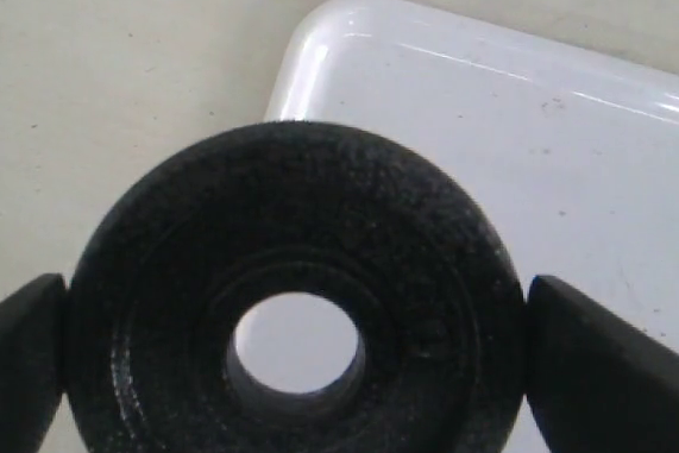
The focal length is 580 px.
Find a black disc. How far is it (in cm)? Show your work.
Pixel: (332, 213)
Endpoints: (70, 296), (522, 296)
Apparent span = 522 - 70 = 452 px
Real span ≈ 7.9 cm
Distance = focal length · real span / apparent span = 580 · 7.9 / 452 = 10.1 cm
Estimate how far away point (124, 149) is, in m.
0.265
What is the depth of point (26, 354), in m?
0.098
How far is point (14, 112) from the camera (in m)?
0.275
